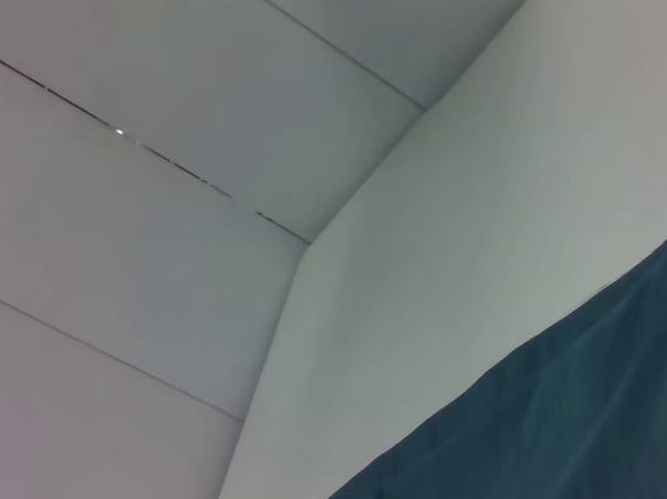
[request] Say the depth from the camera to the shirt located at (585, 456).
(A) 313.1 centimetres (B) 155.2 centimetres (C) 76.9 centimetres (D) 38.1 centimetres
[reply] (D)
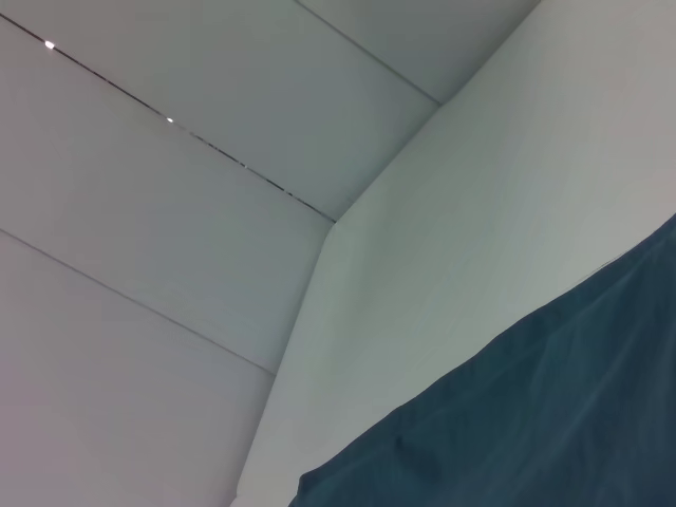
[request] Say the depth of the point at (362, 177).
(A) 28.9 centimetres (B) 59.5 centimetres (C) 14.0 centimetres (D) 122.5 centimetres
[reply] (D)
